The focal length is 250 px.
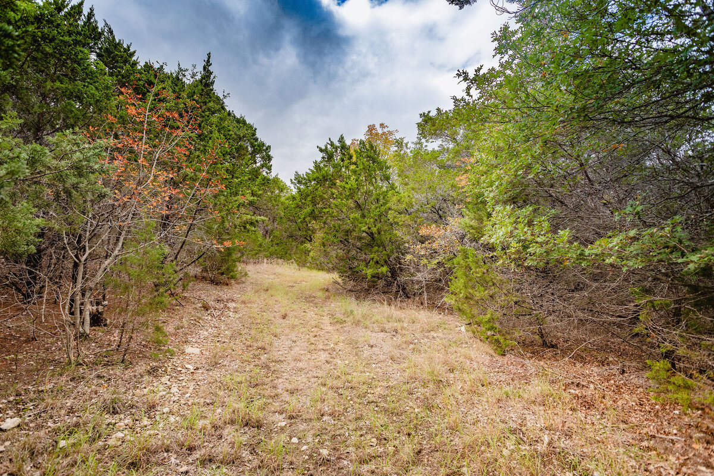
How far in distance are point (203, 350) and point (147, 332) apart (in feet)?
3.49

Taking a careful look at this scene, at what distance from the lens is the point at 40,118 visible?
604cm

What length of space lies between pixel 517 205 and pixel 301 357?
6.02 metres

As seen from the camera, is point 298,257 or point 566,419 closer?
point 566,419

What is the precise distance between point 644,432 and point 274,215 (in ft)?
69.2

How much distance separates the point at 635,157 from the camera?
4066 mm

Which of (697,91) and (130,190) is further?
(130,190)

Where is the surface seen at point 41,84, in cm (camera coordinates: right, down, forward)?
(-759, -369, 598)

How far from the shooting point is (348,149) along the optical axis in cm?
1198

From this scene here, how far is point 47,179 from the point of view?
325cm

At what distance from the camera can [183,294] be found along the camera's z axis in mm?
8406

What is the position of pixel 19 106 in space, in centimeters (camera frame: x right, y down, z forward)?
(-763, -297, 563)

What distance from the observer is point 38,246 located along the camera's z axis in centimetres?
501

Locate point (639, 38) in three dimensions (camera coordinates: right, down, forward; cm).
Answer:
(303, -214, 267)

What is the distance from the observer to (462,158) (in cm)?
971

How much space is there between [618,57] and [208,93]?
15.9 metres

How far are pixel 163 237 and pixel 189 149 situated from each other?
13.3 ft

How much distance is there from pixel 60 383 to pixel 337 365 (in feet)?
12.7

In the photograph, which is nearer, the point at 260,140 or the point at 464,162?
the point at 464,162

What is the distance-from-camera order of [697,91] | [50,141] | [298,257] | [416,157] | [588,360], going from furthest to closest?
[298,257]
[416,157]
[588,360]
[50,141]
[697,91]

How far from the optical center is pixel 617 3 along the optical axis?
265 centimetres

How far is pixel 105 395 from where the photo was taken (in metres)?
3.23

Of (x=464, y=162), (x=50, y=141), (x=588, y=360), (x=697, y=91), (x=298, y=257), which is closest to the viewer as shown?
(x=697, y=91)
